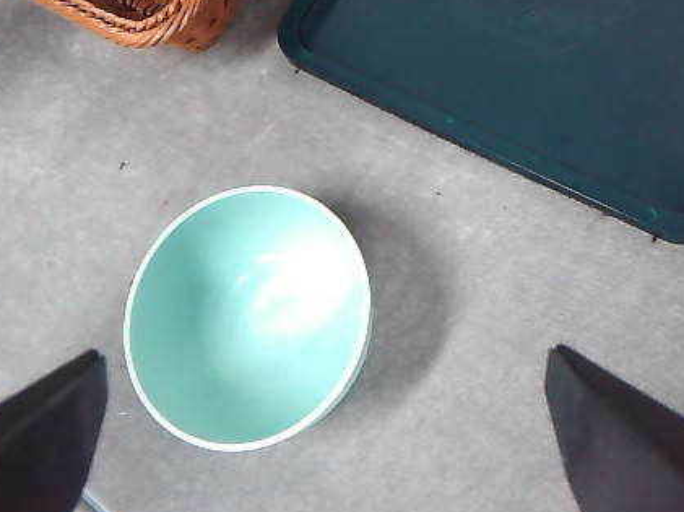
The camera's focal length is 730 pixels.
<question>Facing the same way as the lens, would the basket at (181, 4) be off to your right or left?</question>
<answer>Left.</answer>
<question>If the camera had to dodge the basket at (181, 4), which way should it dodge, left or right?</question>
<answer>Right.</answer>
